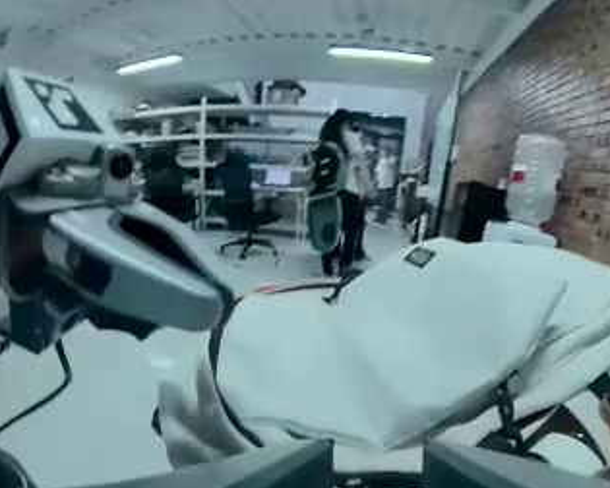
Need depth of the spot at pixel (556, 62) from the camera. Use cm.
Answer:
124.4
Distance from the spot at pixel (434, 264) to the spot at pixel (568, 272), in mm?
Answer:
137
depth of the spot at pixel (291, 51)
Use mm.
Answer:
3801
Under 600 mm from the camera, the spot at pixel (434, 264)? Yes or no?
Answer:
Yes
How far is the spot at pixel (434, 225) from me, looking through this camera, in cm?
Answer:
161.0
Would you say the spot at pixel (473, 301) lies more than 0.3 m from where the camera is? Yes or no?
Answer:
No
